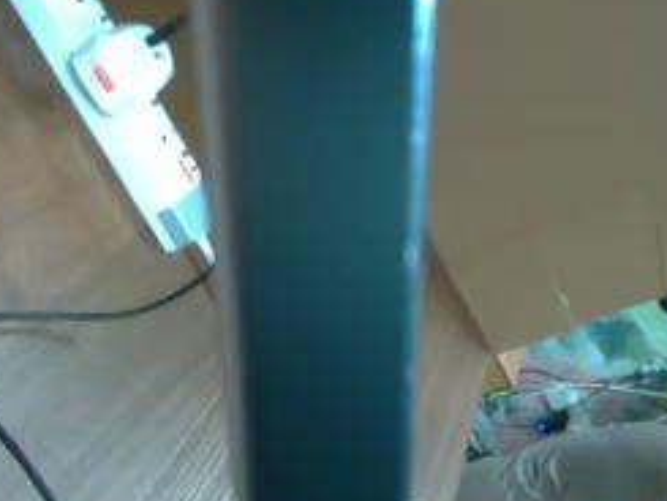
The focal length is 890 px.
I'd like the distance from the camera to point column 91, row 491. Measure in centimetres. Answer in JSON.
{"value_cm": 48.7}

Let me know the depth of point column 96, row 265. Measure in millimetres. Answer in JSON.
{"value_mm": 550}

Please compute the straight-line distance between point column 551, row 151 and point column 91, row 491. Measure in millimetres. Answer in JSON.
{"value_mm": 610}

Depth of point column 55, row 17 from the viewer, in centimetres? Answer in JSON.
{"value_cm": 56.5}

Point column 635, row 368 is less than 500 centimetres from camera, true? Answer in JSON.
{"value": true}

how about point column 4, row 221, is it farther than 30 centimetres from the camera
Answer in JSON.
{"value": true}

